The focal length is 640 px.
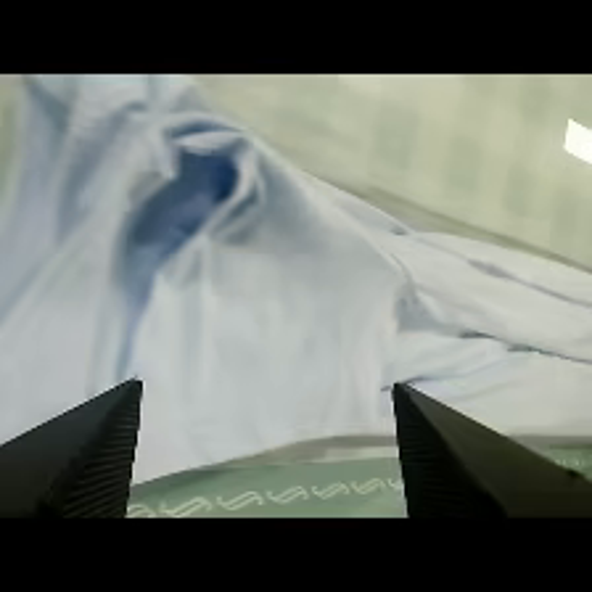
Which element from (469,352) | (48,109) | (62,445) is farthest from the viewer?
(469,352)

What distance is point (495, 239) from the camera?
0.474 meters

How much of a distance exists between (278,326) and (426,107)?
0.188 metres

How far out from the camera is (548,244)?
52.0cm

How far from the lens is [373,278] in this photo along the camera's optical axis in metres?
0.394

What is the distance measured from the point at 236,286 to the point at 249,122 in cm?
8.7

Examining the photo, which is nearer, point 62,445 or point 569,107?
point 62,445

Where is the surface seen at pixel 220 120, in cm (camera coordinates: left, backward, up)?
(2.8, -32.1, 9.4)

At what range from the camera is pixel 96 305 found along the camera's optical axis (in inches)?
11.20

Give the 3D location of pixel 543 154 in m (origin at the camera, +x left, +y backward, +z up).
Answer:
(-0.214, -0.508, 0.122)

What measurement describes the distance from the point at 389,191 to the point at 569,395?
11.27 inches

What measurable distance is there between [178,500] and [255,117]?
202 millimetres

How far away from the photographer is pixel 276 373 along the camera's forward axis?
1.153 feet

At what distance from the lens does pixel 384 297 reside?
0.401 meters

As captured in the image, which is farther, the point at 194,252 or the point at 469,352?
the point at 469,352

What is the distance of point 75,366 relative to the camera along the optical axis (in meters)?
0.280

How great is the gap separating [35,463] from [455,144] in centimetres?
41.4

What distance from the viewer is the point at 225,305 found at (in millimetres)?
327

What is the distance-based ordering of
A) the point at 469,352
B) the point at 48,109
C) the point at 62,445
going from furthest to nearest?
the point at 469,352 → the point at 48,109 → the point at 62,445

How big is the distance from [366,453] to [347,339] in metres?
0.076

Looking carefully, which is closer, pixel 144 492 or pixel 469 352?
pixel 144 492

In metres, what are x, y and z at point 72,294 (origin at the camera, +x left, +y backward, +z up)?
(0.089, -0.278, 0.005)

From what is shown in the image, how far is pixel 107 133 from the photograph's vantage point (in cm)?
28.4
